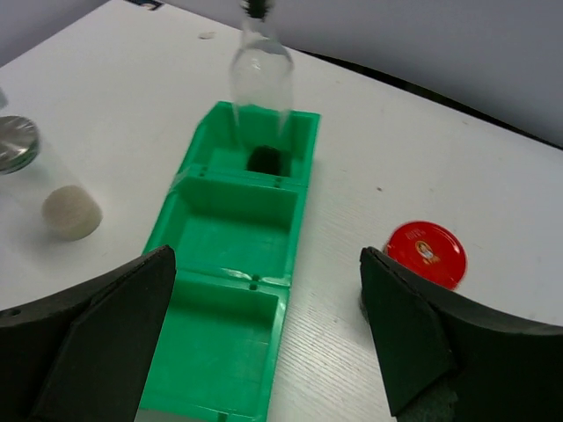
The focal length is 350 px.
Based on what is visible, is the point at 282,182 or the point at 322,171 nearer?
the point at 282,182

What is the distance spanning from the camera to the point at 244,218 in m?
0.455

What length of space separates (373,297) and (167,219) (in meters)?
0.333

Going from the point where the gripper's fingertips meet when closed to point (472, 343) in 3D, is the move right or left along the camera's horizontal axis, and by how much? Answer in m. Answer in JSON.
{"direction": "right", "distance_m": 0.042}

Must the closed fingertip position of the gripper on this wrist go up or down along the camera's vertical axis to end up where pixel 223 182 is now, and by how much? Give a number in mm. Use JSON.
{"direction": "up", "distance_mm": 55}

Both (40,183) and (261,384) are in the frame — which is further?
(40,183)

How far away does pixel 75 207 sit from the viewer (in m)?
0.413

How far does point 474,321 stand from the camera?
71mm

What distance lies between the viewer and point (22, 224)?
45.8 centimetres

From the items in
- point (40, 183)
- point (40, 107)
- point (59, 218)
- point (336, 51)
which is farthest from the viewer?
point (336, 51)

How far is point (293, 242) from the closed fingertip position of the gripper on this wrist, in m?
0.208

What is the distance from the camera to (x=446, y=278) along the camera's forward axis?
0.277 m

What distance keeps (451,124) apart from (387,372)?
1.772 ft

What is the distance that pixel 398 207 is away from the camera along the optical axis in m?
0.472

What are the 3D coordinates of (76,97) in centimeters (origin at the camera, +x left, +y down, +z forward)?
(35.5, -20.6, 59.0)

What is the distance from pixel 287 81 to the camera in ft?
1.119

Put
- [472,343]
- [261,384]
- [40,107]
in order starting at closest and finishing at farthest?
[472,343] → [261,384] → [40,107]

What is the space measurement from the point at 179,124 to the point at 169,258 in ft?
1.509

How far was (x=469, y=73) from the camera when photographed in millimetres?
557

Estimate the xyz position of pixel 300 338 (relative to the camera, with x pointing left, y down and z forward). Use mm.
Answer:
(-21, 136, 383)

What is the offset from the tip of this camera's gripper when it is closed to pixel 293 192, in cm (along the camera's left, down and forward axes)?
(-1.9, -4.4, 23.9)

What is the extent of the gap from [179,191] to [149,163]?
0.120 metres

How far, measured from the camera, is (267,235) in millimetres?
447

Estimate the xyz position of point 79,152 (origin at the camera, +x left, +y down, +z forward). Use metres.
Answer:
(0.311, -0.098, 0.525)

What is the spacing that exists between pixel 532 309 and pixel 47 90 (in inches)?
31.76

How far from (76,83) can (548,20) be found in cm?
73.6

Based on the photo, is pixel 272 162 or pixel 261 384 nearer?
pixel 261 384
